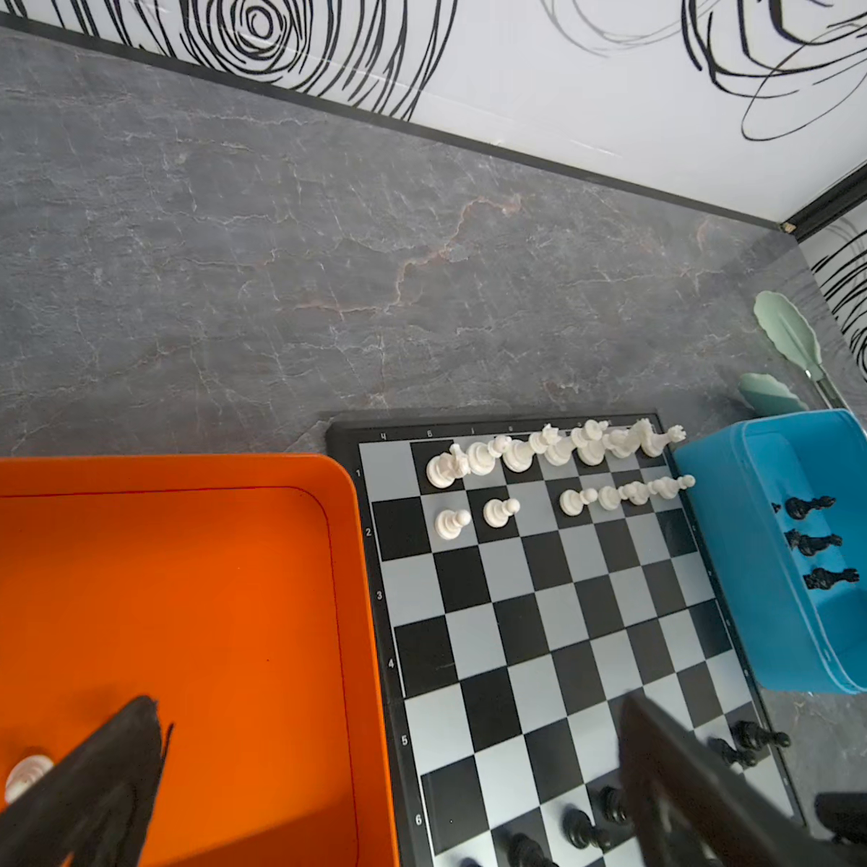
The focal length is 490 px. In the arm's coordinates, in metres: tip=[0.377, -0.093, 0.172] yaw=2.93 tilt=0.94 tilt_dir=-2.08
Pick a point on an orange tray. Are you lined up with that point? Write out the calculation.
Orange tray: at (168, 579)
Where the gripper would land if it went straight down: (261, 692)
Error right in the picture ≈ -0.048 m
Error up in the picture ≈ 0.046 m
Picture right, in the arm's axes = (cos(yaw), sin(yaw)) = (cos(2.93), sin(2.93)) = (-0.978, 0.210)
Picture up, in the arm's axes = (-sin(yaw), cos(yaw)) = (-0.210, -0.978)
Move = error right × picture right + error up × picture up = -0.048 × (-0.978, 0.210) + 0.046 × (-0.210, -0.978) = (0.037, -0.055) m
New position = tip + move = (0.377, -0.093) + (0.037, -0.055) = (0.414, -0.148) m
Length of the move = √(0.037² + (-0.055)²) = 0.066 m
Lined up (within 0.02 m)? 0.066 ≥ 0.02, so no
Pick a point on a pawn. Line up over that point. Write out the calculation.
Pawn: at (452, 522)
Where the gripper would land if it went straight down: (261, 692)
Error right in the picture ≈ 0.093 m
Error up in the picture ≈ 0.079 m
Picture right, in the arm's axes = (cos(yaw), sin(yaw)) = (cos(2.93), sin(2.93)) = (-0.978, 0.210)
Picture up, in the arm's axes = (-sin(yaw), cos(yaw)) = (-0.210, -0.978)
Move = error right × picture right + error up × picture up = 0.093 × (-0.978, 0.210) + 0.079 × (-0.210, -0.978) = (-0.108, -0.058) m
New position = tip + move = (0.377, -0.093) + (-0.108, -0.058) = (0.269, -0.151) m
Length of the move = √((-0.108)² + (-0.058)²) = 0.123 m
Lined up already (within 0.02 m)? 0.123 ≥ 0.02, so no
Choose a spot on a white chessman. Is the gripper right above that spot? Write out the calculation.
White chessman: at (501, 510)
Where the gripper would land if it went straight down: (261, 692)
Error right in the picture ≈ 0.127 m
Error up in the picture ≈ 0.089 m
Picture right, in the arm's axes = (cos(yaw), sin(yaw)) = (cos(2.93), sin(2.93)) = (-0.978, 0.210)
Picture up, in the arm's axes = (-sin(yaw), cos(yaw)) = (-0.210, -0.978)
Move = error right × picture right + error up × picture up = 0.127 × (-0.978, 0.210) + 0.089 × (-0.210, -0.978) = (-0.143, -0.060) m
New position = tip + move = (0.377, -0.093) + (-0.143, -0.060) = (0.234, -0.153) m
Length of the move = √((-0.143)² + (-0.060)²) = 0.155 m
Lined up (within 0.02 m)? 0.155 ≥ 0.02, so no
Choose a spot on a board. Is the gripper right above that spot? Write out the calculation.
Board: at (549, 615)
Where the gripper would land if it went straight down: (261, 692)
Error right in the picture ≈ 0.163 m
Error up in the picture ≈ 0.035 m
Picture right, in the arm's axes = (cos(yaw), sin(yaw)) = (cos(2.93), sin(2.93)) = (-0.978, 0.210)
Picture up, in the arm's axes = (-sin(yaw), cos(yaw)) = (-0.210, -0.978)
Move = error right × picture right + error up × picture up = 0.163 × (-0.978, 0.210) + 0.035 × (-0.210, -0.978) = (-0.167, 0.000) m
New position = tip + move = (0.377, -0.093) + (-0.167, 0.000) = (0.210, -0.093) m
Length of the move = √((-0.167)² + 0.000²) = 0.167 m
Lined up (within 0.02 m)? 0.167 ≥ 0.02, so no
